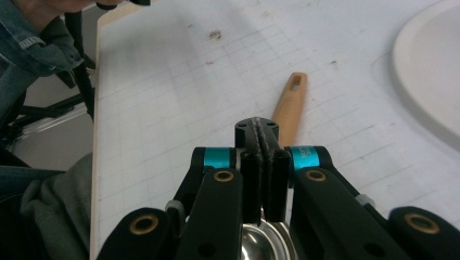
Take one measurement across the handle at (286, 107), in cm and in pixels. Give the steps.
Actual span ≈ 2.2 cm
Endpoints: (276, 105), (302, 112)
Apparent span = √((302 − 276)² + (112 − 105)²) = 27 px
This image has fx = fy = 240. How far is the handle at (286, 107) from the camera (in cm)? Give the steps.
Depth = focal length × actual span ÷ apparent span = 240 × 2.2 ÷ 27 = 19.6 cm
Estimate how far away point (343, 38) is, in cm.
25.0
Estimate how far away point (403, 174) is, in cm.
16.1
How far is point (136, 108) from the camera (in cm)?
26.6
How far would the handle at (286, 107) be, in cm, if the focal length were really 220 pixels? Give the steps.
Depth = focal length × actual span ÷ apparent span = 220 × 2.2 ÷ 27 = 17.9 cm
